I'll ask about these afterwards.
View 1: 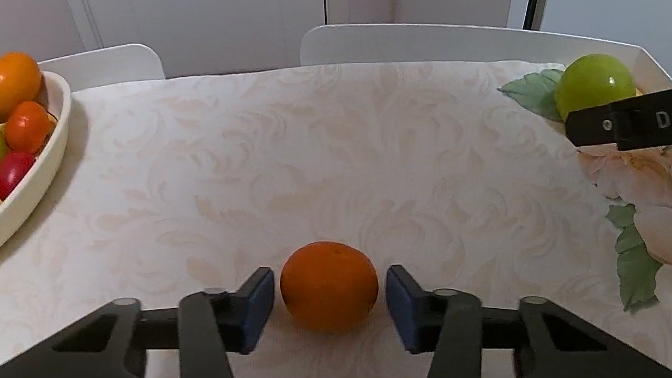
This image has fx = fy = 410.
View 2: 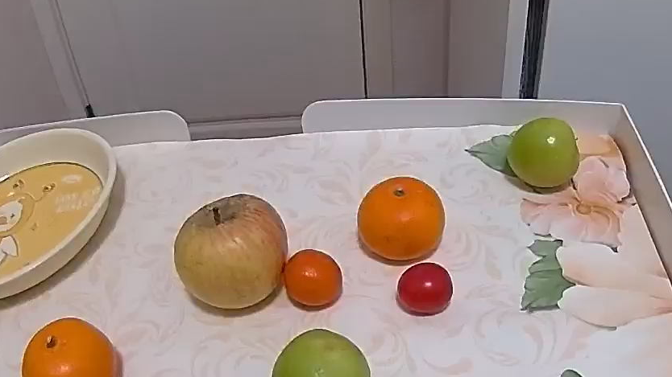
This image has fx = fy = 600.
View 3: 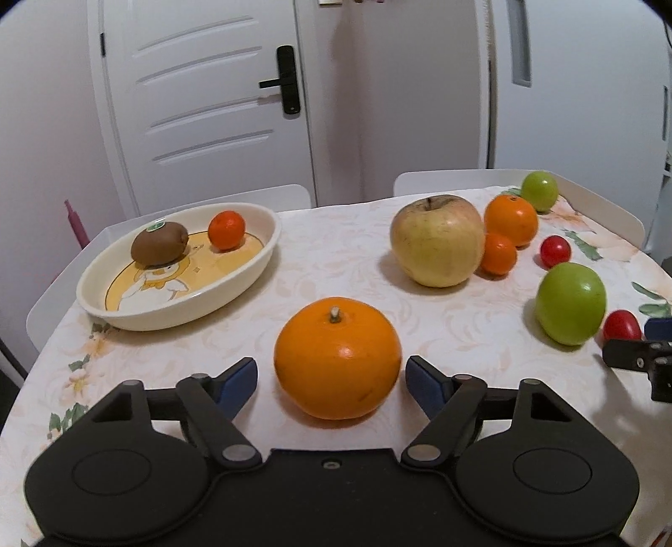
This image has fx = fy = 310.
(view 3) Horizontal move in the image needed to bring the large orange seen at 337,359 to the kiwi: left.
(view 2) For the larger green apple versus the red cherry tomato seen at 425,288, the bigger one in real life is the larger green apple.
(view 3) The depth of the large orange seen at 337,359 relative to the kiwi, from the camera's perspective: closer.
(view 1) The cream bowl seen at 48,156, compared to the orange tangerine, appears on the left side in the image.
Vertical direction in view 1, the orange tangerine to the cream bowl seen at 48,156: up.
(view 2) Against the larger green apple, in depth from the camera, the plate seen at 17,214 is farther.
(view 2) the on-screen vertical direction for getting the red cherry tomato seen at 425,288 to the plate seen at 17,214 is up
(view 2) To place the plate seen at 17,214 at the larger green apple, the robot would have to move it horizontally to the right in the image.
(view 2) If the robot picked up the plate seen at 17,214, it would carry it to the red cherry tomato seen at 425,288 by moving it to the right in the frame.
